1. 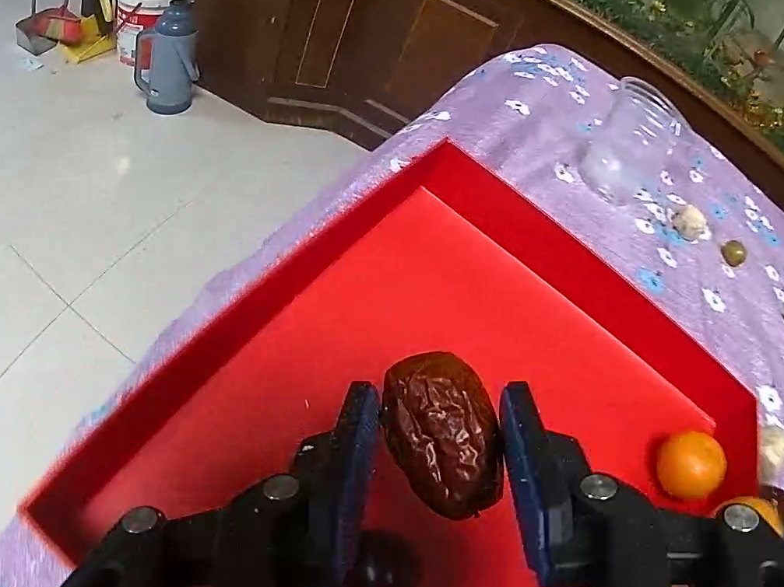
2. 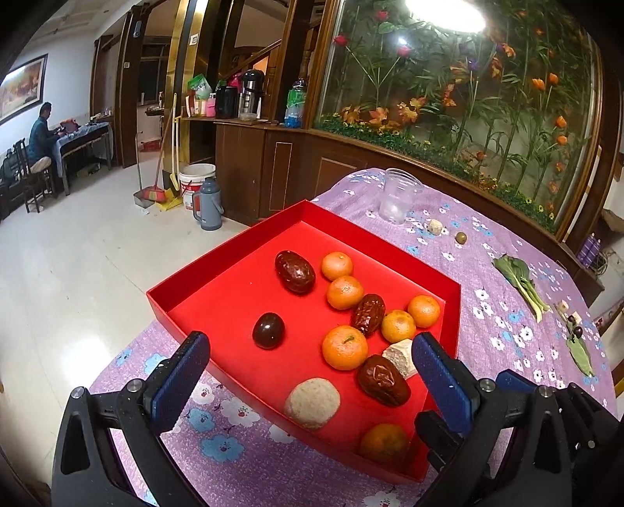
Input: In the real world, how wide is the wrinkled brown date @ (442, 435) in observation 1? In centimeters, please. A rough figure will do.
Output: 3
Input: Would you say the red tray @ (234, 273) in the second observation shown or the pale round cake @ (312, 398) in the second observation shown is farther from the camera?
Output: red tray
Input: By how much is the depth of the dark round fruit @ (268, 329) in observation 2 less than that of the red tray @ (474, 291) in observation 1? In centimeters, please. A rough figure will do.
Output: 5
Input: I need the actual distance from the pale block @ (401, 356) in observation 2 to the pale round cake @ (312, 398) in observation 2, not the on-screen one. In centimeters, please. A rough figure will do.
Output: 8
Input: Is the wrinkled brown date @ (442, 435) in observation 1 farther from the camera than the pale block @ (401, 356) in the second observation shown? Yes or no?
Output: no
